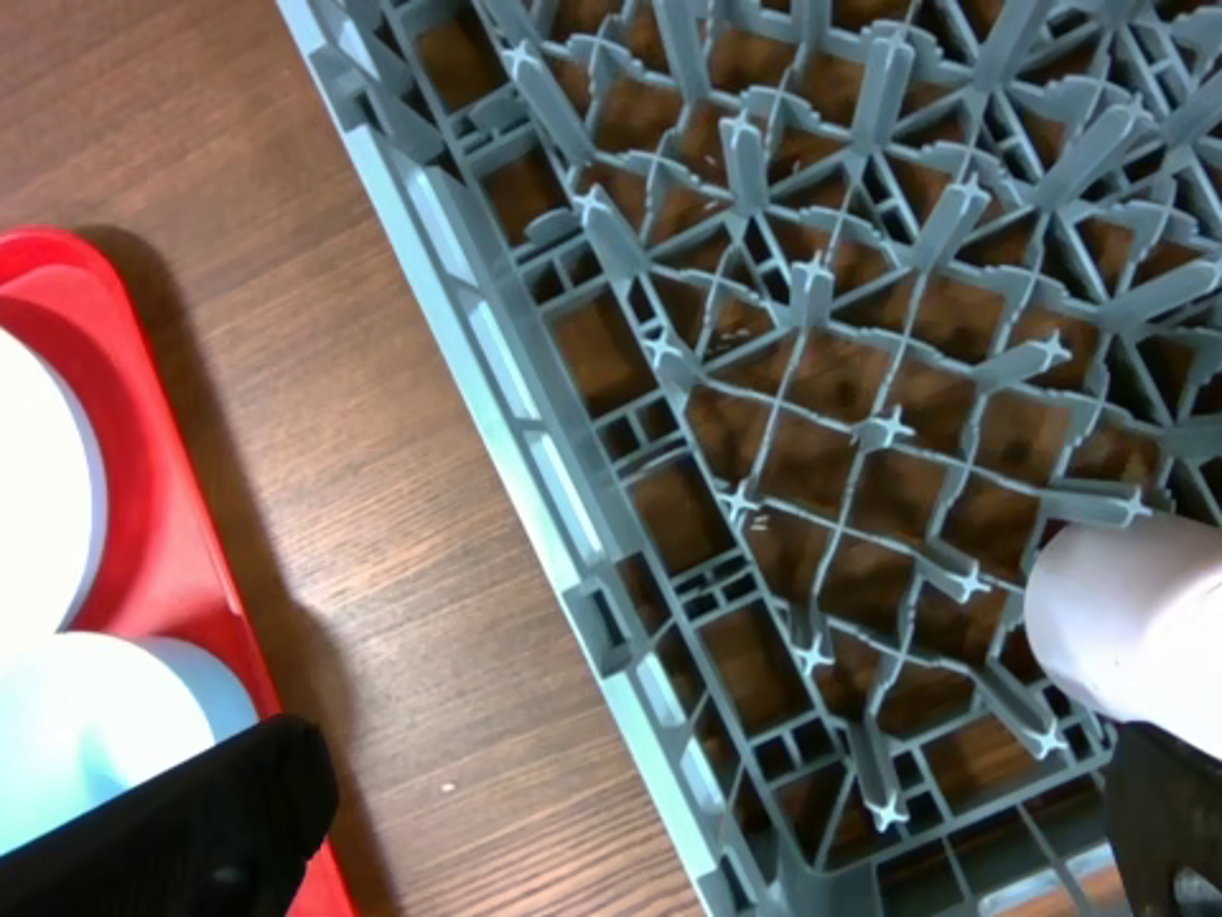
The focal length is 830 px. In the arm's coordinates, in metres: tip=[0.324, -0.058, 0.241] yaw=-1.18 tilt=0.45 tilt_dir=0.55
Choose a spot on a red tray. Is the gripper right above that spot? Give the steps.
Red tray: at (36, 278)
Going straight down, the gripper lands at: (757, 556)
Error right in the image ≈ -0.334 m
Error up in the image ≈ 0.120 m
Image right, in the arm's axes = (cos(yaw), sin(yaw)) = (cos(-1.18), sin(-1.18)) = (0.381, -0.925)
Image up, in the arm's axes = (-sin(yaw), cos(yaw)) = (0.925, 0.381)
Move = error right × image right + error up × image up = -0.334 × (0.381, -0.925) + 0.120 × (0.925, 0.381) = (-0.016, 0.355) m
Target = tip + move = (0.324, -0.058) + (-0.016, 0.355) = (0.308, 0.297) m
Distance to move = √((-0.016)² + 0.355²) = 0.355 m
Lined up (within 0.02 m)? 0.355 ≥ 0.02, so no
